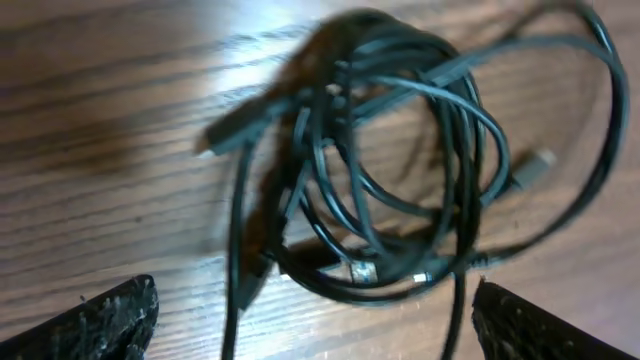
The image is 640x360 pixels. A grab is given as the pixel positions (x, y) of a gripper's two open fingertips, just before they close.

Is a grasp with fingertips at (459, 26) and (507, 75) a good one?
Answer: No

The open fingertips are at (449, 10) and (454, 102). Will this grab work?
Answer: No

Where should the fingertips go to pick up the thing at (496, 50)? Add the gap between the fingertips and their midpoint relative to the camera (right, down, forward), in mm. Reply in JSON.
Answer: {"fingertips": [[484, 91], [488, 8]], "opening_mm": 37, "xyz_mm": [78, -61, 152]}

